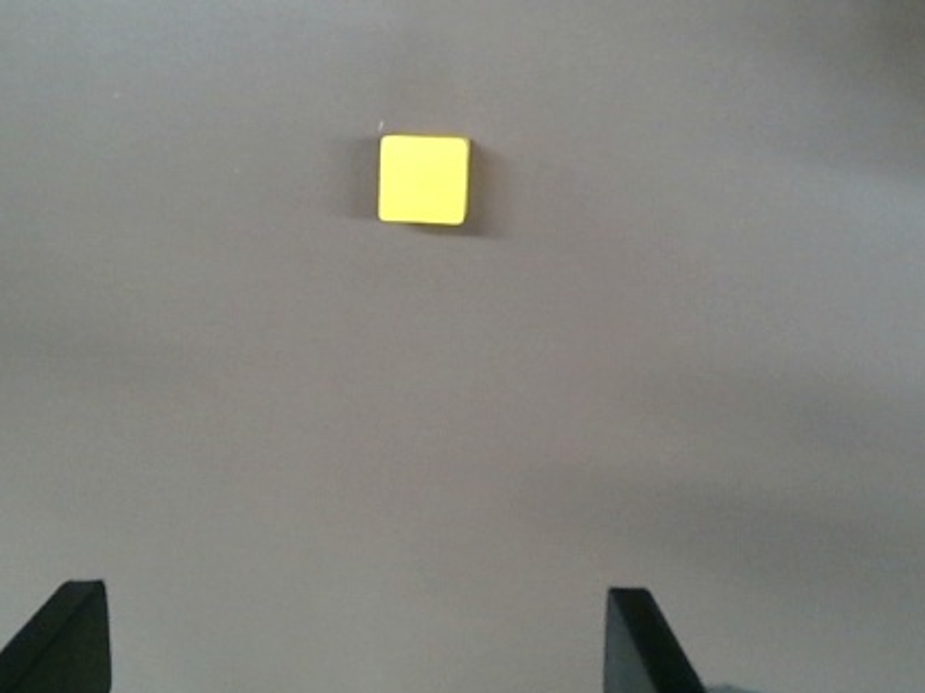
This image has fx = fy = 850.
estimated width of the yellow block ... 4.9 centimetres.
